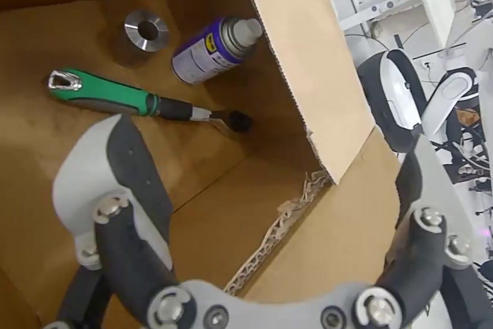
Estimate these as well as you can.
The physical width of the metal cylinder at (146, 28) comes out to 0.035 meters.
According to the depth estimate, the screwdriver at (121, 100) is 0.241 meters from the camera.
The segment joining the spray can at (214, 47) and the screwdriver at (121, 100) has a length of 0.094 meters.
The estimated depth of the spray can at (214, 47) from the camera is 0.247 meters.
